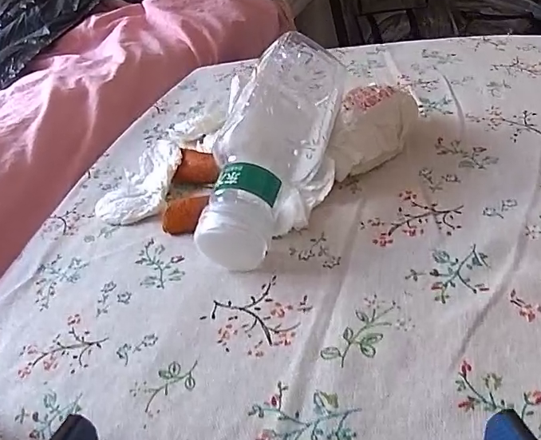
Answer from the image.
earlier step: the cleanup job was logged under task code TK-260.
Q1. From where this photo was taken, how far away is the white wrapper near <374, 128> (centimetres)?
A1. 31.5 cm.

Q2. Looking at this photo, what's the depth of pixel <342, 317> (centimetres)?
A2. 22.3 cm.

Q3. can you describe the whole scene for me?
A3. a clear plastic bottle lies on its side on a surface covered with flower-patterned cloth, next to crumpled white tissues or wrappers and a couple of orange-brown pieces. behind it on the left there's pink fabric and something black that looks like a plastic bag. two dark gripper tips poke in at the bottom corners.

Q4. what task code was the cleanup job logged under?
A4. task code TK-260

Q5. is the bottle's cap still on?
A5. yes, there's a white cap on the bottle.

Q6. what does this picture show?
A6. a capped clear bottle with a green label lying among crumpled white scraps and orange-brown pieces on a floral cloth.

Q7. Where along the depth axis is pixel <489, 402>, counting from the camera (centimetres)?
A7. 16.4 cm.

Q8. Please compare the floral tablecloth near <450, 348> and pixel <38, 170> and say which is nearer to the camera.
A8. The floral tablecloth near <450, 348>.

